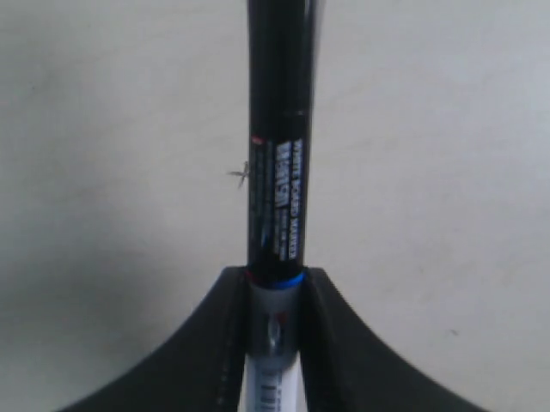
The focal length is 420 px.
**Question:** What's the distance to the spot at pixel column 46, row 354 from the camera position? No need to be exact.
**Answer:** approx. 14 centimeters

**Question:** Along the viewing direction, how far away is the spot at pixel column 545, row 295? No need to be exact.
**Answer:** approx. 17 centimeters

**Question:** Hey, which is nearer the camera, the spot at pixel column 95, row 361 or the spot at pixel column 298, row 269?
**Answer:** the spot at pixel column 298, row 269

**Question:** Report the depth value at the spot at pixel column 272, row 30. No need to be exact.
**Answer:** approx. 8 centimeters

